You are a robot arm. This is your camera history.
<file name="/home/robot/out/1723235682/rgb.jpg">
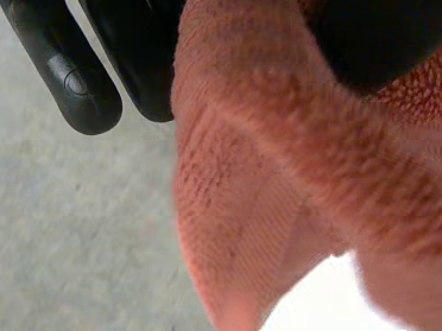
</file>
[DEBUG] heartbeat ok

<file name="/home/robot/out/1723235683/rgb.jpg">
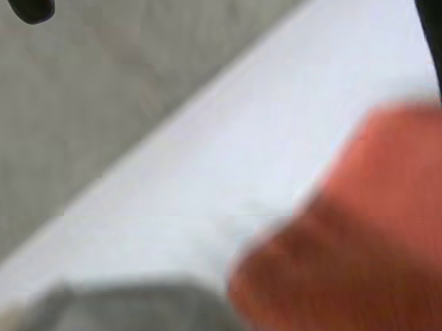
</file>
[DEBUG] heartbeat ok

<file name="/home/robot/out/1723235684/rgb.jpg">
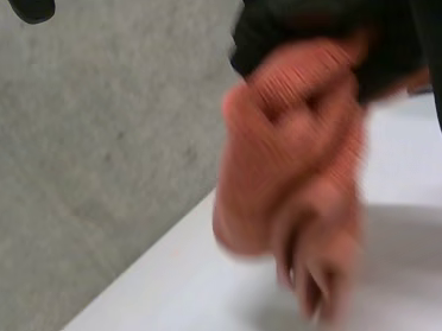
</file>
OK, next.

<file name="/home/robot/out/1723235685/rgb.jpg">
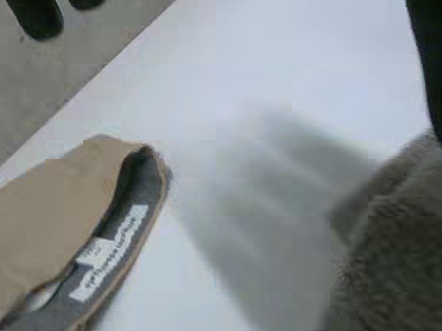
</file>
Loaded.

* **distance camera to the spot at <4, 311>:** 27.2 cm
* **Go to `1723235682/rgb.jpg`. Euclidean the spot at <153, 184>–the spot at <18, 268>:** 20.0 cm
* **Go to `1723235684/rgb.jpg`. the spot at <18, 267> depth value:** 64.6 cm
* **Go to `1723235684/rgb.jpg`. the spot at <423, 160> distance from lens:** 49.0 cm
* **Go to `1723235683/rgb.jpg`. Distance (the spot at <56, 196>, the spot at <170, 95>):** 22.9 cm
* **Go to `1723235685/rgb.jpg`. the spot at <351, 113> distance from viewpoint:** 25.2 cm
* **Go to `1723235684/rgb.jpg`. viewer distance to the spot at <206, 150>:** 79.5 cm
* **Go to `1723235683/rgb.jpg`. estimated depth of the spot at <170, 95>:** 72.8 cm
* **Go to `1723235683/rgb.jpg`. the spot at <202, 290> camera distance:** 33.2 cm
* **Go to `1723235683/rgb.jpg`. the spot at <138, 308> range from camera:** 33.2 cm
